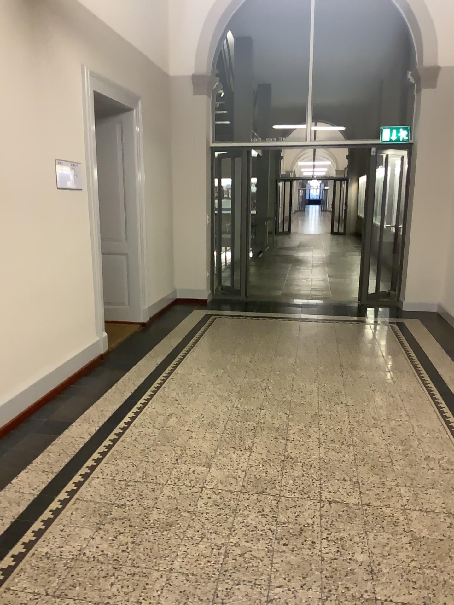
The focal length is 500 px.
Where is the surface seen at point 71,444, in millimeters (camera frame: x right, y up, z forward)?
(-932, -893, 3016)

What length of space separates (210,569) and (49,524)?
785 millimetres

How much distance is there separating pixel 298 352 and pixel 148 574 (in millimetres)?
3012

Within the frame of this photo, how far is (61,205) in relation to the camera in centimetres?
382

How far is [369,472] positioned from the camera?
2.72m

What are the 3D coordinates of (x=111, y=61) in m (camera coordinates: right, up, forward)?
(-1.07, 2.19, 4.68)

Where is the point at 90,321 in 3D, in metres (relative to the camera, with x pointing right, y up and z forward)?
(-1.20, -0.23, 4.44)

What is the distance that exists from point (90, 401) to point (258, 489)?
1581 mm

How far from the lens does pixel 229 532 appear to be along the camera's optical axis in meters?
2.25

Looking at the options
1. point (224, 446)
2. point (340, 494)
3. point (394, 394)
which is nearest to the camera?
point (340, 494)

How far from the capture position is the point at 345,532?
2.26 metres

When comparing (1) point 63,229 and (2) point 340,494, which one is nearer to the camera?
(2) point 340,494

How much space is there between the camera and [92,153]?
171 inches

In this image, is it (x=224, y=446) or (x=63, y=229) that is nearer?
(x=224, y=446)

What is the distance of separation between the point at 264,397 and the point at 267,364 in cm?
73

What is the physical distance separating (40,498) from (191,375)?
6.07ft

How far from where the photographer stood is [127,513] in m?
2.37

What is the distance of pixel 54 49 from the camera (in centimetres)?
368

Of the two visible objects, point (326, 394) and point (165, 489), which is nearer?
point (165, 489)

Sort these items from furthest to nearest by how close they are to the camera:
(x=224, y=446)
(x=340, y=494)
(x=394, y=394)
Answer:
1. (x=394, y=394)
2. (x=224, y=446)
3. (x=340, y=494)

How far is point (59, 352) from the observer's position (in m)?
3.86

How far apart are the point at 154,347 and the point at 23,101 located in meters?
2.47

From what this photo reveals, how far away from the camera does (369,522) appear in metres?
2.32
